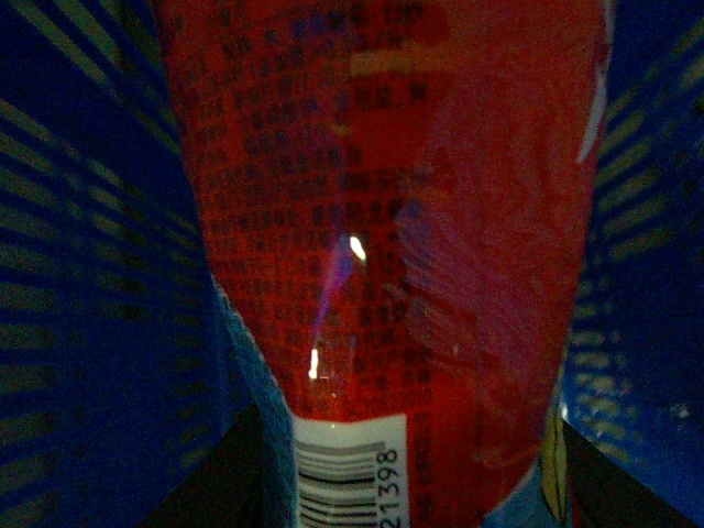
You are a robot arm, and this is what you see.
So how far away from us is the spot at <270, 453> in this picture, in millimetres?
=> 69 mm
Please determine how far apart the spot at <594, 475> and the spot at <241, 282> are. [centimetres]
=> 6.3 cm
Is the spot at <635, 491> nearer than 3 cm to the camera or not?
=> no
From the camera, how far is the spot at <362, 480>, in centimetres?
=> 6.1 cm
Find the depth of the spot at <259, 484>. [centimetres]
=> 6.6 cm
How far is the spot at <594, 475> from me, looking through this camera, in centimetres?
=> 6.7 cm
